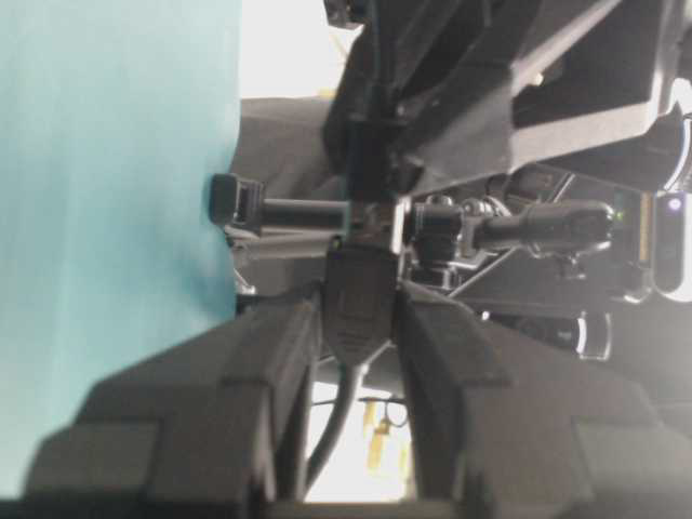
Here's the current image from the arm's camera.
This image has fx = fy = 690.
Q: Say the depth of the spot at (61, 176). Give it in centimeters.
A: It's about 34.7 cm away.
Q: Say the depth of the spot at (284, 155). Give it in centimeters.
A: It's about 100.9 cm away.
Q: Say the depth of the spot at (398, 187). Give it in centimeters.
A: It's about 15.7 cm away.
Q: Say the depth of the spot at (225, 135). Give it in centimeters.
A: It's about 51.6 cm away.
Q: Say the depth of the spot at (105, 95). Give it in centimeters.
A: It's about 37.8 cm away.
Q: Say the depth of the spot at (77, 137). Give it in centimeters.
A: It's about 35.7 cm away.
